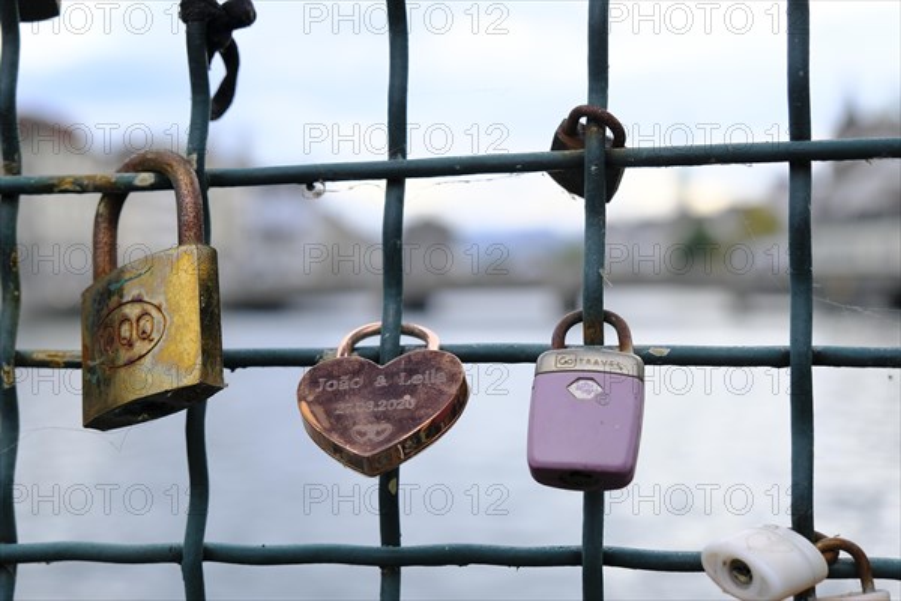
The object referred to as the rusty brass padlock at (x=150, y=314) is roughly 7.5 centimeters long.
The object referred to as the purple padlock at (x=586, y=412) is roughly 4.6 centimeters long.
The purple padlock at (x=586, y=412) lies at roughly 46.1 centimeters from the camera.
The purple padlock at (x=586, y=412) and the heart-shaped padlock at (x=382, y=401) sit about 5.9 centimeters from each other.
